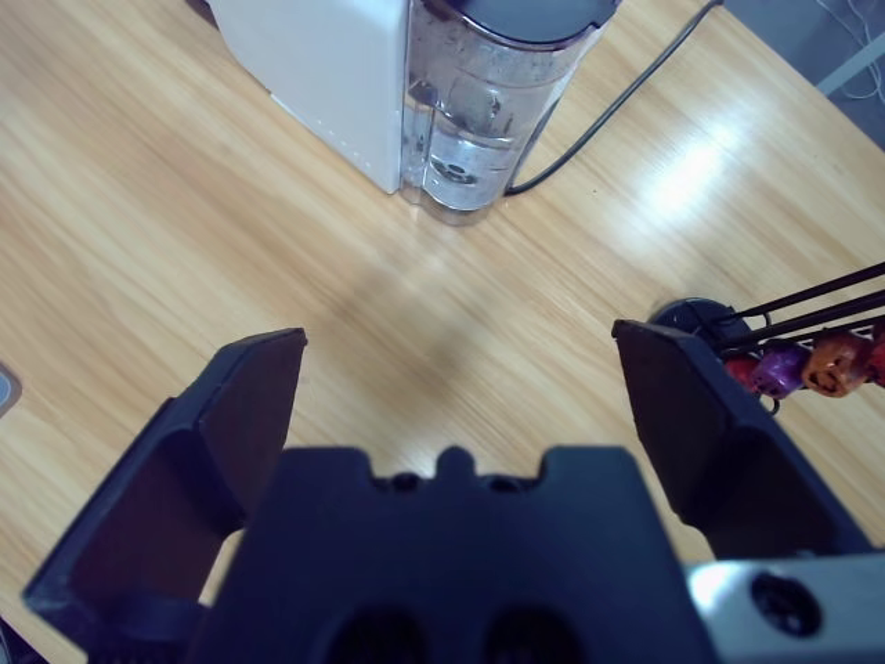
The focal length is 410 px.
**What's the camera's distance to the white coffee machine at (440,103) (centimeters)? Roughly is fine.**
22 cm

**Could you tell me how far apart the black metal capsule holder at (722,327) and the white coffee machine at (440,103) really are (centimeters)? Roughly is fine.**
28 cm

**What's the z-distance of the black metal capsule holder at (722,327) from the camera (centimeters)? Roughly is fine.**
34 cm

